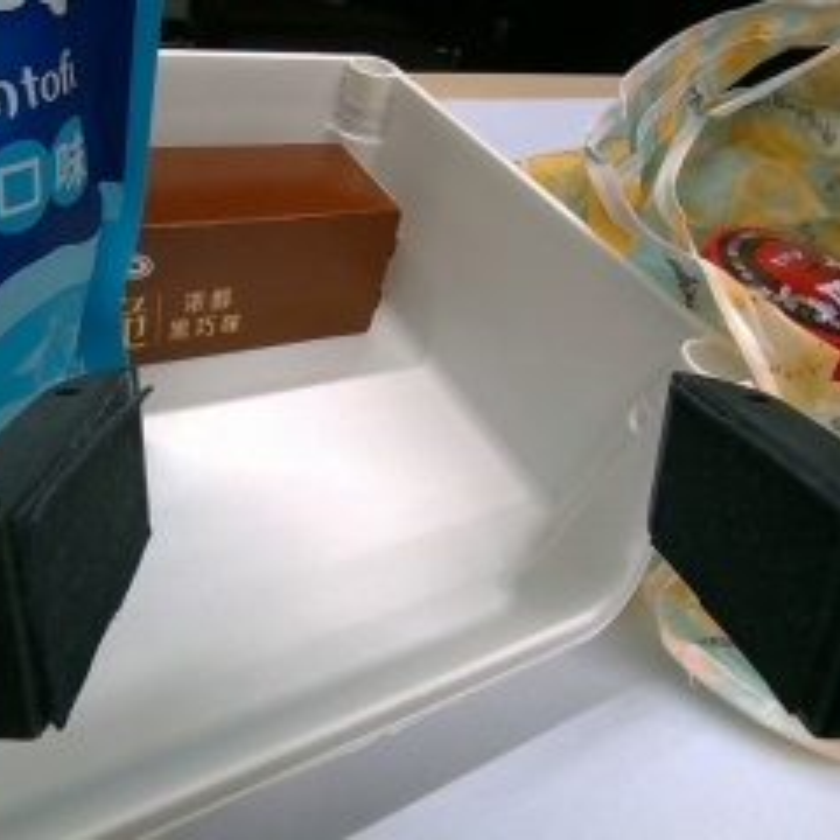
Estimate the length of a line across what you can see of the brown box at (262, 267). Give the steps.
Actual size ~ 6.7 cm
Endpoints: (258, 148), (265, 344)
Size in pixels = sqrt((265 - 258)**2 + (344 - 148)**2) = 196 px
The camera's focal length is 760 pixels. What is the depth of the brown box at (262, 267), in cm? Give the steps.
Depth = focal length * actual size / size in pixels = 760 * 6.7 / 196 = 26.0 cm
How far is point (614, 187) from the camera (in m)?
0.212
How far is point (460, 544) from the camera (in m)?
0.226
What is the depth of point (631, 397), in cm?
20.5
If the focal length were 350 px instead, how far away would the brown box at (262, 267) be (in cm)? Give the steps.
Depth = focal length * actual size / size in pixels = 350 * 6.7 / 196 = 12.0 cm
